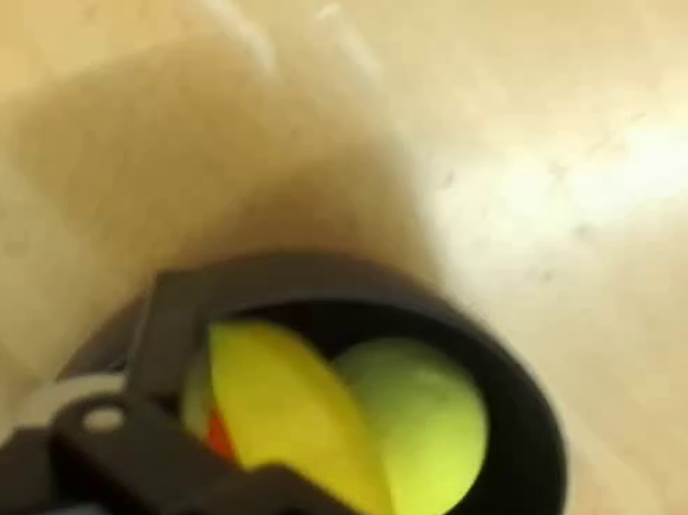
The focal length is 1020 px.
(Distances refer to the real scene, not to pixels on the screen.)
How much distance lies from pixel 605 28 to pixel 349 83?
0.256 feet

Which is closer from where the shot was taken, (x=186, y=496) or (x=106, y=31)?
(x=186, y=496)

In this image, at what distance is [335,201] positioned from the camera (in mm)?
314

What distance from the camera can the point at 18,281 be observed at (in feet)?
1.008

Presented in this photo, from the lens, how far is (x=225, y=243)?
0.314m

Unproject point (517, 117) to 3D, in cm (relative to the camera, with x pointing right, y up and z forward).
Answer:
(5.3, 4.3, 31.2)

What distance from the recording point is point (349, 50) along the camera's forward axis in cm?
29.4

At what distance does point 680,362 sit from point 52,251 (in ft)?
0.721

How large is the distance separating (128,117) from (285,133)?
4.6cm

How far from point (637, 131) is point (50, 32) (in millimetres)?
178

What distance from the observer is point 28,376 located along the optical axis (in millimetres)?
321

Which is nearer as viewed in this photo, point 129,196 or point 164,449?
point 164,449

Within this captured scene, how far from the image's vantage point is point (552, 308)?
0.346 meters

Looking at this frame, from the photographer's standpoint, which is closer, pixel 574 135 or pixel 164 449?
pixel 164 449

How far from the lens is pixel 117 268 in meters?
0.312

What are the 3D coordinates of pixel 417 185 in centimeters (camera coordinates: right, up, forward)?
(2.3, 2.2, 31.7)

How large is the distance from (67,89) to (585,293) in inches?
7.06

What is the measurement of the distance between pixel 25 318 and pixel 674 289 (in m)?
0.215

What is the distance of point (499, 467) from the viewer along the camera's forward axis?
0.332m

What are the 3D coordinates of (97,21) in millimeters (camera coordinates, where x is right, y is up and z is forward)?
(-67, 64, 279)

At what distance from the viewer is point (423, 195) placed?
31.9 centimetres
